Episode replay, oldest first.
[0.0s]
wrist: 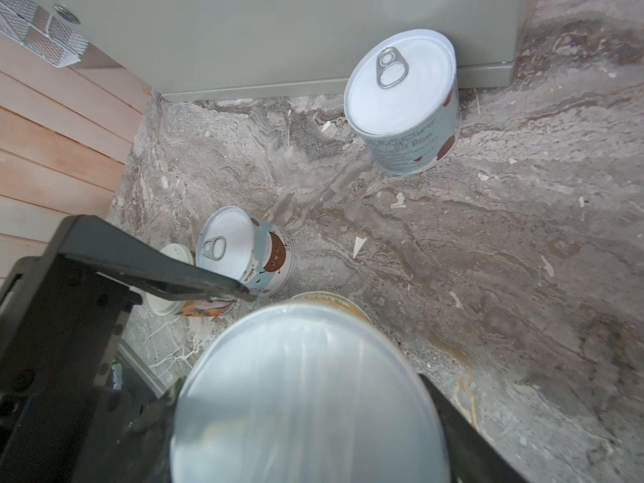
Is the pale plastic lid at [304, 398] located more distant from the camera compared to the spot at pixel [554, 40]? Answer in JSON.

{"value": false}

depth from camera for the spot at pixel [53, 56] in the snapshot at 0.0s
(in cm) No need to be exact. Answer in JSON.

{"value_cm": 41}

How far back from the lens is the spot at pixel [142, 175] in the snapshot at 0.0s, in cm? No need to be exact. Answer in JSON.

{"value_cm": 48}

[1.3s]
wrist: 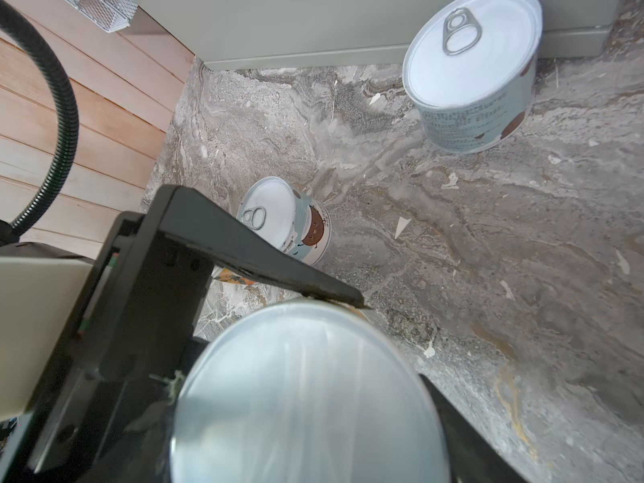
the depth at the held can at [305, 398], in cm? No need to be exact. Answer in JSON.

{"value_cm": 7}

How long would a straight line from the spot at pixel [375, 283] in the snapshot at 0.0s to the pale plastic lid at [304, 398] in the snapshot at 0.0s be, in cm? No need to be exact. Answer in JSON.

{"value_cm": 17}

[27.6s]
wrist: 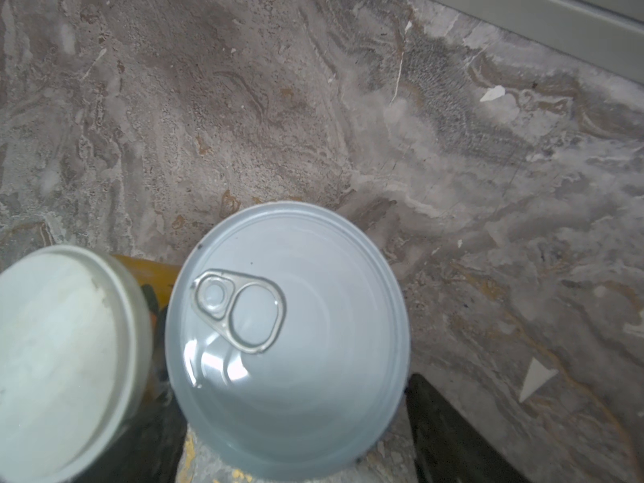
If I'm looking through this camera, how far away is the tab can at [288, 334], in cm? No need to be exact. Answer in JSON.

{"value_cm": 8}

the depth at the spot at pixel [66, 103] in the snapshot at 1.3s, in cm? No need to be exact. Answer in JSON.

{"value_cm": 10}

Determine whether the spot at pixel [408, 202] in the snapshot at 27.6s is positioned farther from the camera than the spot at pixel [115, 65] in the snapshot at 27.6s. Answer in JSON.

{"value": false}

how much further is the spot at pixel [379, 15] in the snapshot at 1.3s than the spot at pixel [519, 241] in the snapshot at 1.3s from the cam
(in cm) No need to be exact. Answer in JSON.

{"value_cm": 4}

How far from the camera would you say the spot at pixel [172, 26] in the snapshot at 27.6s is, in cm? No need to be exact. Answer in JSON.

{"value_cm": 18}

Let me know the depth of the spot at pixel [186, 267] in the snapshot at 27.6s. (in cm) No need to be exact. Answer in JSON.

{"value_cm": 9}

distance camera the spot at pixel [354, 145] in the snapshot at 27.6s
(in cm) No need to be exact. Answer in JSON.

{"value_cm": 16}

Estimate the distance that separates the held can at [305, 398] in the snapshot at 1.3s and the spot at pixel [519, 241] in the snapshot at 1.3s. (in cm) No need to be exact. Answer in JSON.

{"value_cm": 19}

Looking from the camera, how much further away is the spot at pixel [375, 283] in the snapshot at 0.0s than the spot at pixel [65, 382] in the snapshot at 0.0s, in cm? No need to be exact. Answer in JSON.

{"value_cm": 12}

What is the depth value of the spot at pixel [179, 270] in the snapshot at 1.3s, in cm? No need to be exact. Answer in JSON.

{"value_cm": 11}

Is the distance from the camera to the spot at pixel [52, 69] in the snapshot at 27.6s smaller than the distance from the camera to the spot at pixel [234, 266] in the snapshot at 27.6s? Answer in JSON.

{"value": false}

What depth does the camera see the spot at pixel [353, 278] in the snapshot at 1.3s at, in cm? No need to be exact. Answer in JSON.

{"value_cm": 25}

